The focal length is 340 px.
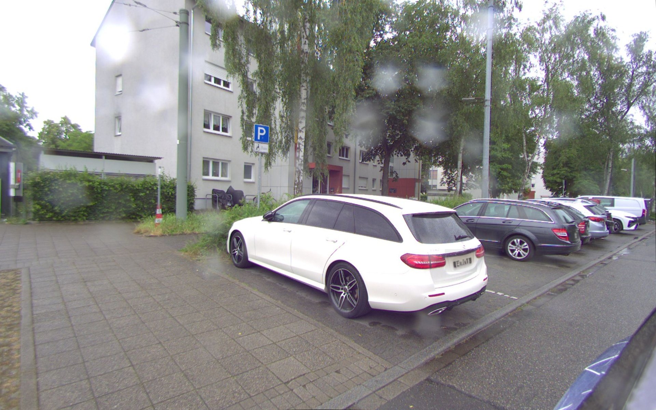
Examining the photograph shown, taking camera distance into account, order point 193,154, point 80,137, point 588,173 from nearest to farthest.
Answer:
1. point 193,154
2. point 80,137
3. point 588,173

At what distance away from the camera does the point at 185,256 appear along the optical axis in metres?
6.94

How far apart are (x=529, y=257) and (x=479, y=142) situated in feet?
73.0

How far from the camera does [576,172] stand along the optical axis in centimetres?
5863

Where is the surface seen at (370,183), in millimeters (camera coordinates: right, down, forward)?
(5078, -1781, 36618)

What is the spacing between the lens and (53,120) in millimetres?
65599

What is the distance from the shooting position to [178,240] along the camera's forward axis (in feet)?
28.1

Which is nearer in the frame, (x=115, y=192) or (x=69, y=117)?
(x=115, y=192)

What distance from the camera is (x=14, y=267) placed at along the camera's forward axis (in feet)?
18.4

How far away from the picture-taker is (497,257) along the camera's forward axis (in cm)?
861

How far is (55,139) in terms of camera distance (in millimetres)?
64327

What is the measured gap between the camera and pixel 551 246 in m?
7.90

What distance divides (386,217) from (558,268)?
5.70m

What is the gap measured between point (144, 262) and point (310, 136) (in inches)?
375

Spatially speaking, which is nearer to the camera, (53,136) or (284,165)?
(284,165)

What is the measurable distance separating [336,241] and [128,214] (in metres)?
10.7

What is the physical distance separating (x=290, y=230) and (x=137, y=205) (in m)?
9.68

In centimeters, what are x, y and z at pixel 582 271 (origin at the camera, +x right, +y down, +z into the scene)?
(557, 147, 731)

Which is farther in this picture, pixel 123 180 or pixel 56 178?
pixel 123 180

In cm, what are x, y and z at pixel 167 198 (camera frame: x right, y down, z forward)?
(-606, -9, 1320)

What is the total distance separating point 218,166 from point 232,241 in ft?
49.2

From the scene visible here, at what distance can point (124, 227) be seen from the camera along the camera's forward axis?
10.7 meters

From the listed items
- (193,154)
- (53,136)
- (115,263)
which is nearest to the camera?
(115,263)
